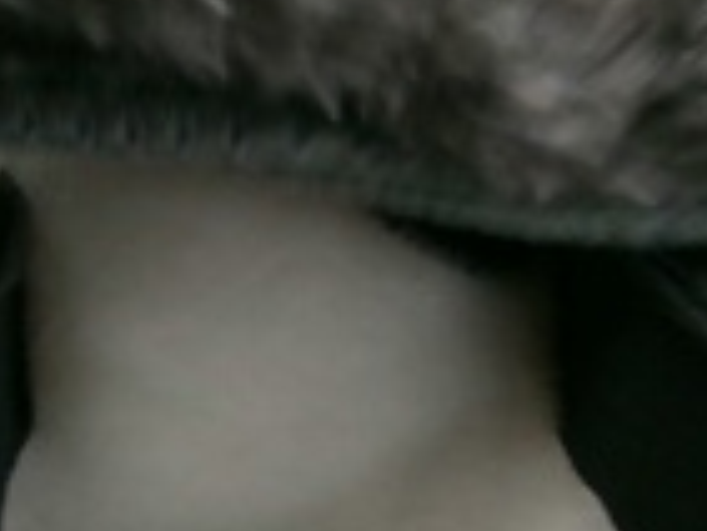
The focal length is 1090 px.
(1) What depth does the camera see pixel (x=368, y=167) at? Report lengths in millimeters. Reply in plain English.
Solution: The estimated depth of pixel (x=368, y=167) from the camera is 78mm.
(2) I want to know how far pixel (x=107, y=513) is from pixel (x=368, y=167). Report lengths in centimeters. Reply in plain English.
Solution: The 3D distance between pixel (x=107, y=513) and pixel (x=368, y=167) comes to 3.9cm.
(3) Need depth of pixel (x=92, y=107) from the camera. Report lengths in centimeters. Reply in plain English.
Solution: Seen from the camera, pixel (x=92, y=107) lies at a depth of 7.5cm.
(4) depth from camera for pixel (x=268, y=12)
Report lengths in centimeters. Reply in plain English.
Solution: Pixel (x=268, y=12) lies at roughly 7.2cm from the camera.
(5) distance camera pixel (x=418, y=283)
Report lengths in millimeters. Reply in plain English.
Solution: Pixel (x=418, y=283) appears at a camera distance of 90mm.
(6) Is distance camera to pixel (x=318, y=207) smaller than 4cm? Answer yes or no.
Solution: No
